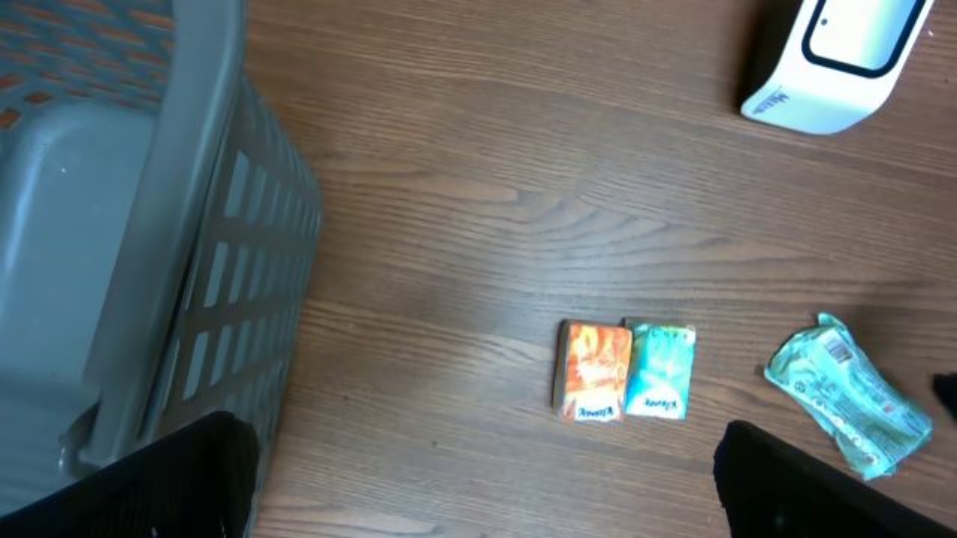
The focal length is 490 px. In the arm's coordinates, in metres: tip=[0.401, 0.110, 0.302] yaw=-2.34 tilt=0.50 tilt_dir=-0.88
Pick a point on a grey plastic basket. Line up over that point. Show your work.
Grey plastic basket: at (160, 192)
Spot straight below the gripper: (456, 326)
Gap right in the picture ≈ -0.075 m
Gap up in the picture ≈ 0.053 m
Picture right, in the arm's axes = (cos(yaw), sin(yaw)) = (cos(-2.34), sin(-2.34)) = (-0.696, -0.718)
Picture up, in the arm's axes = (-sin(yaw), cos(yaw)) = (0.718, -0.696)
Move = gap right × picture right + gap up × picture up = -0.075 × (-0.696, -0.718) + 0.053 × (0.718, -0.696) = (0.090, 0.017) m
New position = tip + move = (0.401, 0.110) + (0.090, 0.017) = (0.491, 0.127) m
Length of the move = √(0.090² + 0.017²) = 0.092 m
Lined up before moving (within 0.02 m)? 0.092 ≥ 0.02, so no
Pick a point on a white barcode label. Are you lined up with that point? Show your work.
White barcode label: at (832, 342)
Spot straight below the gripper: (456, 326)
Gap right in the picture ≈ 0.310 m
Gap up in the picture ≈ -0.010 m
Picture right, in the arm's axes = (cos(yaw), sin(yaw)) = (cos(-2.34), sin(-2.34)) = (-0.696, -0.718)
Picture up, in the arm's axes = (-sin(yaw), cos(yaw)) = (0.718, -0.696)
Move = gap right × picture right + gap up × picture up = 0.310 × (-0.696, -0.718) + (-0.010) × (0.718, -0.696) = (-0.223, -0.216) m
New position = tip + move = (0.401, 0.110) + (-0.223, -0.216) = (0.178, -0.106) m
Length of the move = √((-0.223)² + (-0.216)²) = 0.310 m
Lined up (within 0.02 m)? 0.310 ≥ 0.02, so no
